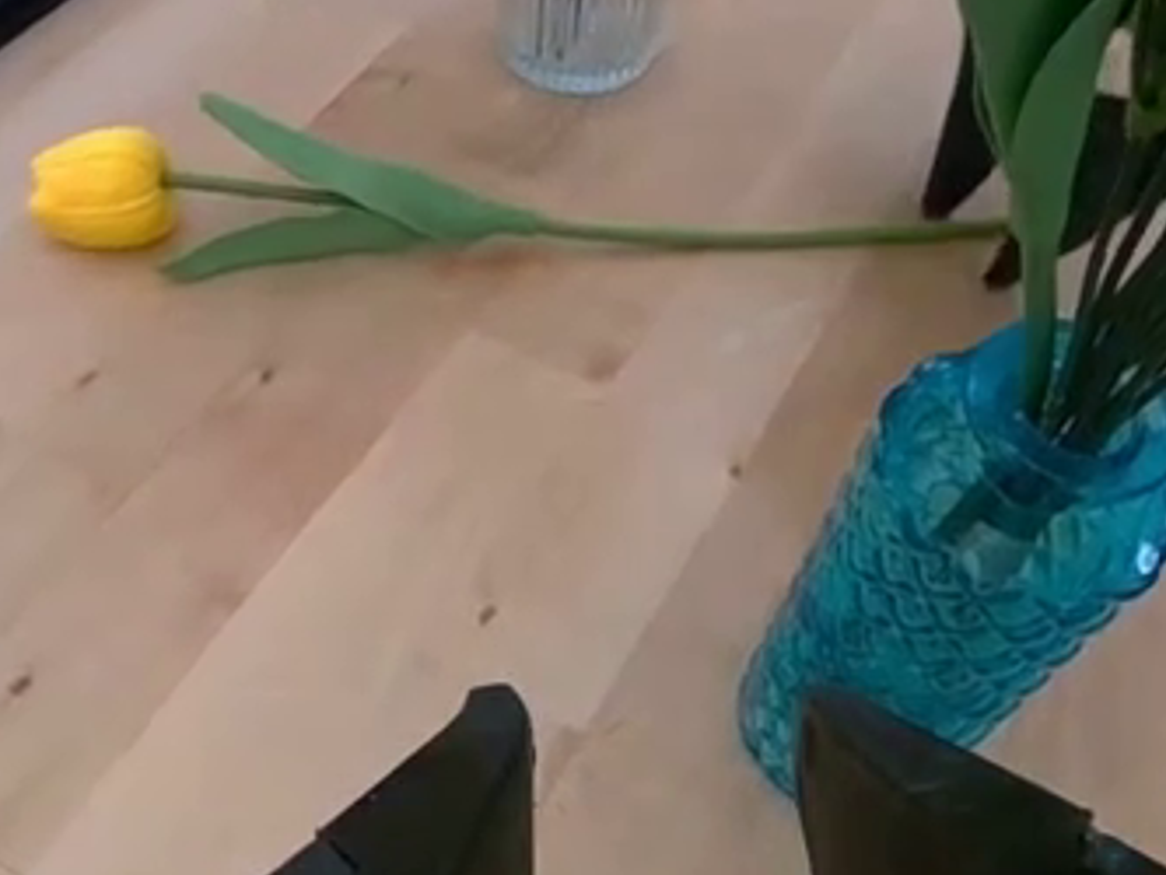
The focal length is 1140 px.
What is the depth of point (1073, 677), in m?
0.304
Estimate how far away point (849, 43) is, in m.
0.431
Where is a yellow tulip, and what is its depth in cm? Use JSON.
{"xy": [477, 211], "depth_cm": 35.8}
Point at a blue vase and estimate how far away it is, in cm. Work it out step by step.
Pixel: (964, 600)
Endpoints: (827, 515), (1083, 645)
Apparent span = sqrt((1083 - 827)^2 + (645 - 515)^2) = 287 px
Physical span: about 5.1 cm
Depth = focal length * physical span / apparent span = 1140 * 5.1 / 287 = 20.3 cm
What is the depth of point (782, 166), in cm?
39.6
